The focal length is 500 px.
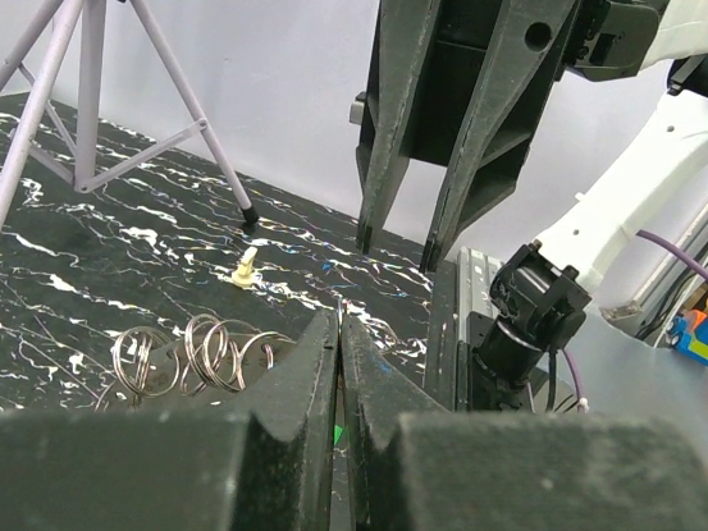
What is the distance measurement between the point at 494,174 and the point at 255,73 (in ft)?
2.05

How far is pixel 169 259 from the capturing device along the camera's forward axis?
1.786 feet

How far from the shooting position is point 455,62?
190 millimetres

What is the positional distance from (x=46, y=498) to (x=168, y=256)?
55.0cm

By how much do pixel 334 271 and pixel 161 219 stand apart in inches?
8.71

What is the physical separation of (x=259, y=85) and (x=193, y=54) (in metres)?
0.11

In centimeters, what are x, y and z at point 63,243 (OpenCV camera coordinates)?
(-29.8, -2.2, 50.5)

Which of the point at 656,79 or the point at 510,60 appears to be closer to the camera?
the point at 510,60

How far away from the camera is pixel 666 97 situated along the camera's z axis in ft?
1.52

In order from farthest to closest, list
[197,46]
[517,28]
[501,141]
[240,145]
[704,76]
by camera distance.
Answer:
[240,145], [197,46], [704,76], [501,141], [517,28]

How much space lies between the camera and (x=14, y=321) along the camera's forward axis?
403 mm

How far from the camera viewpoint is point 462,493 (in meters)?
0.03

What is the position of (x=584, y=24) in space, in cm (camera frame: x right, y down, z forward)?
(11.6, -12.1, 25.2)

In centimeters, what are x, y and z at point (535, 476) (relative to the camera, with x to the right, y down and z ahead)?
(1.1, 1.3, 3.1)

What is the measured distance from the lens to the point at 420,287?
67.9 centimetres

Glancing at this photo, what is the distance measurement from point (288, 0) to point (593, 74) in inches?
20.73

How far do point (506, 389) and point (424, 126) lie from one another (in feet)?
1.33

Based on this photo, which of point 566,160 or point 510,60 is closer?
point 510,60

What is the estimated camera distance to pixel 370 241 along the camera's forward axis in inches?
6.31

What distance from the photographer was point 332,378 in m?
0.10

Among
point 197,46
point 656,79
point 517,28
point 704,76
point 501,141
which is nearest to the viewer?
point 517,28

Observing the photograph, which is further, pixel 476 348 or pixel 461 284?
pixel 461 284

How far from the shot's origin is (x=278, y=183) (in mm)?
808
